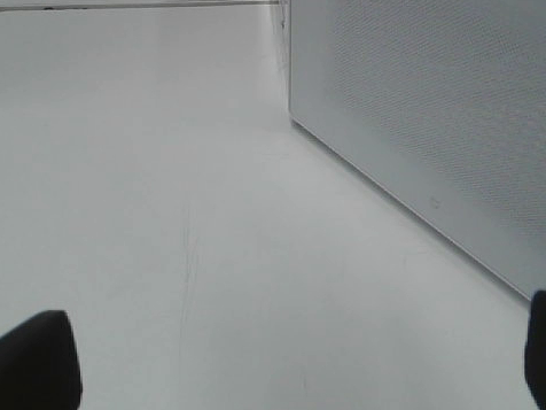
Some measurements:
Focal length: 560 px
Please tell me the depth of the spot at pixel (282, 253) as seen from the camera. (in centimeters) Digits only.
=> 44.3
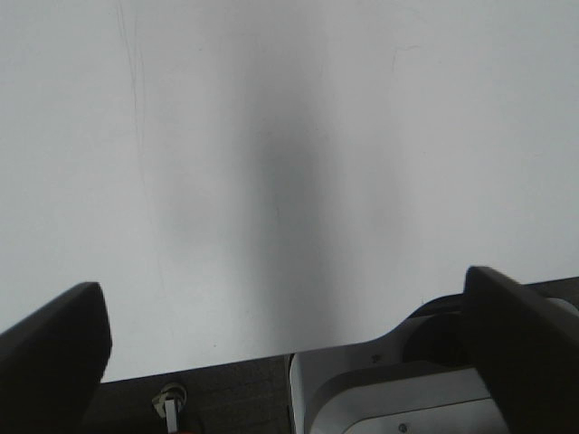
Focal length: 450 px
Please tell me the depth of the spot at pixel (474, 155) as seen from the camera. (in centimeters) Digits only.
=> 30.2
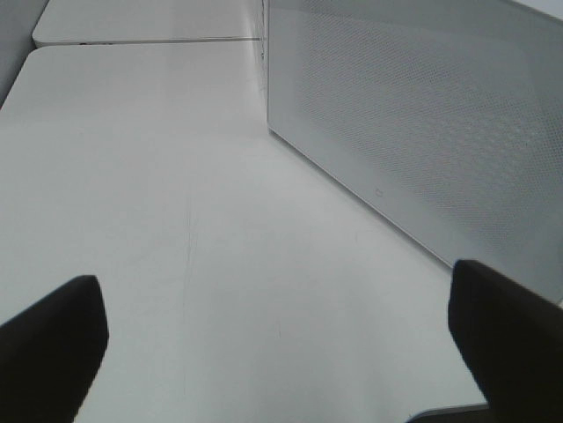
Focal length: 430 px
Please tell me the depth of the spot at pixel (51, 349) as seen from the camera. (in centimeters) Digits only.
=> 9.5
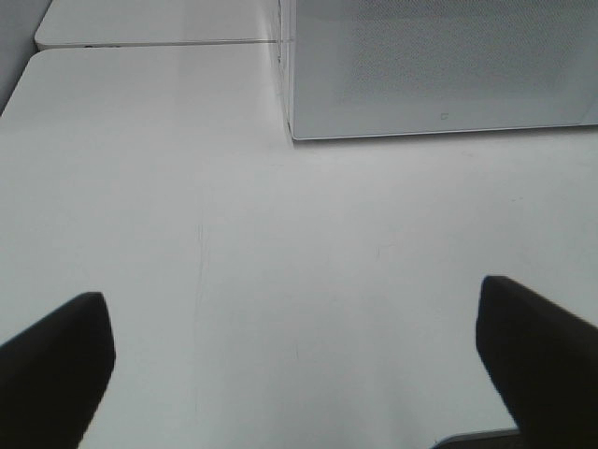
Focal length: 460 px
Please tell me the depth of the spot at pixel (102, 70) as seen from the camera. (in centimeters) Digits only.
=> 64.0
